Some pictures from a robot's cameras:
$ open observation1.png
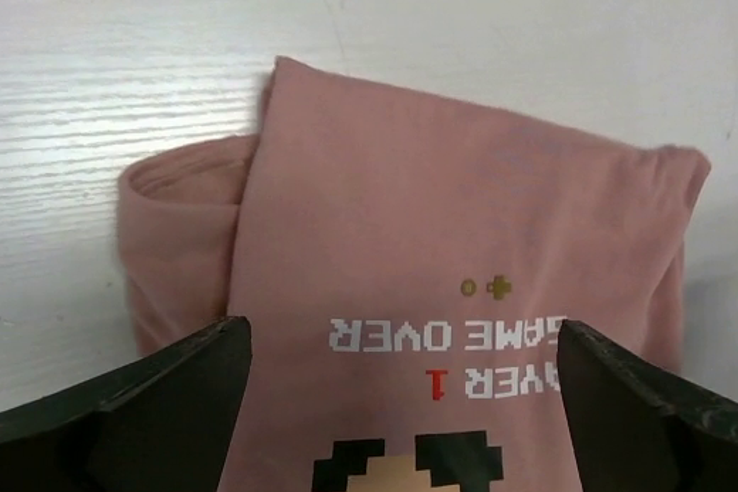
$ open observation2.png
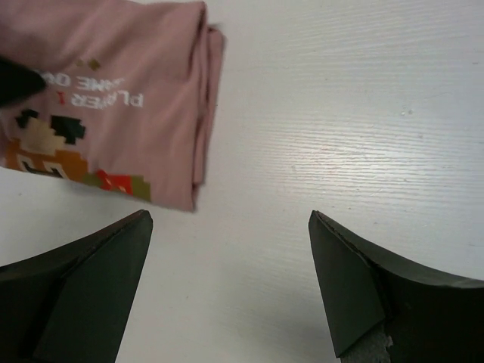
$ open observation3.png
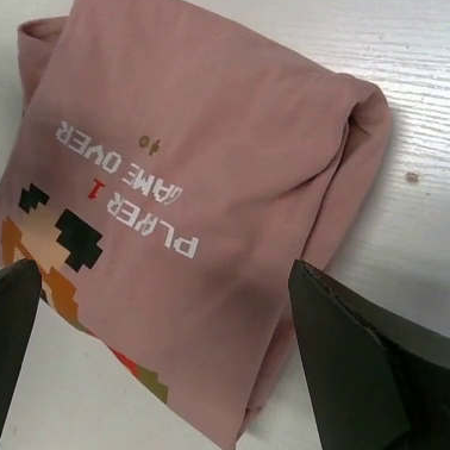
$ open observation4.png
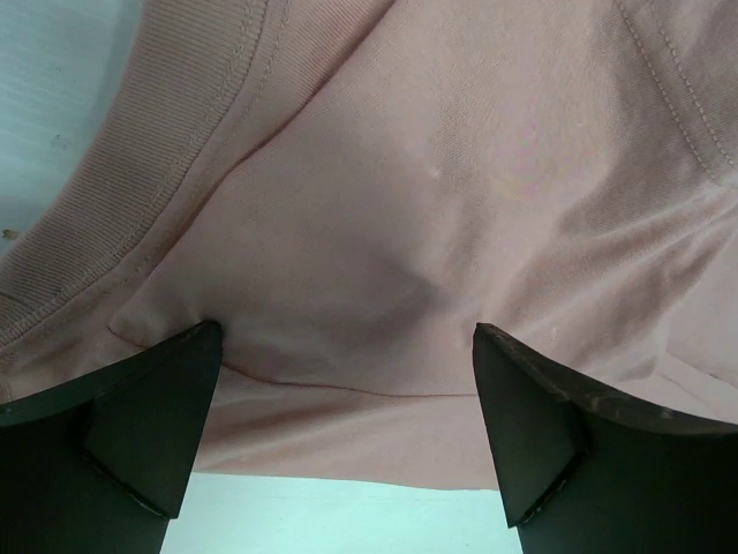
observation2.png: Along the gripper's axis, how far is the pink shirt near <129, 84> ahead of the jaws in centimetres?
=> 18.9 cm
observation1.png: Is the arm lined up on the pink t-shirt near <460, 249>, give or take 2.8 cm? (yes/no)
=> No
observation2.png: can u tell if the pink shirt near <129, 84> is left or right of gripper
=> Left
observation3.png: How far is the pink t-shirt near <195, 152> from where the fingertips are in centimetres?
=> 12.3 cm
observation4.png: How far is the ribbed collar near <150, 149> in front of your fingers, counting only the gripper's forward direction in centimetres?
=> 1.1 cm
